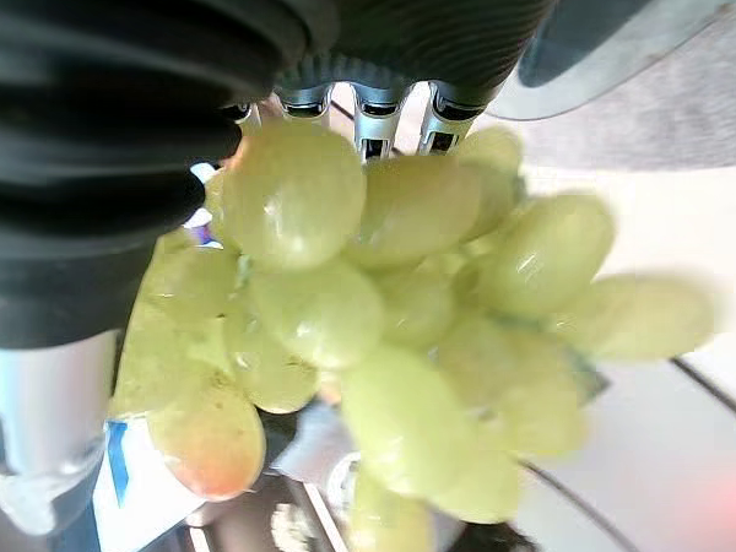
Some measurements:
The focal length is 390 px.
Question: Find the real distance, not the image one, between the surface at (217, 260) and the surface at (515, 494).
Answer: ~3.5 in

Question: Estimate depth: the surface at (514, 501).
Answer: ~3.3 in

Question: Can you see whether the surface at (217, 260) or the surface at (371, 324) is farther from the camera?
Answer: The surface at (217, 260)

